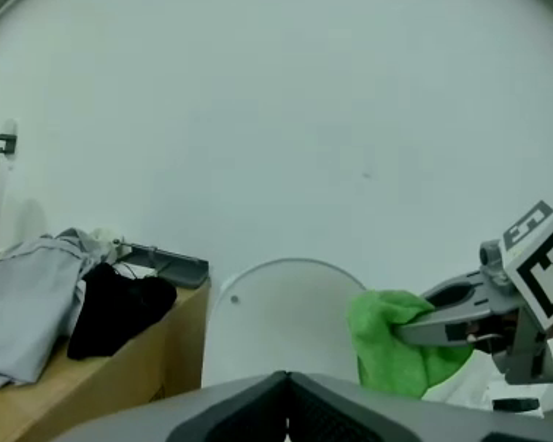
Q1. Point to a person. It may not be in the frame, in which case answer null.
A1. null

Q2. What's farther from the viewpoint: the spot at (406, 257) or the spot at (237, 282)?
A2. the spot at (406, 257)

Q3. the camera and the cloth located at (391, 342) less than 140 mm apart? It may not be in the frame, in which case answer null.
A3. no

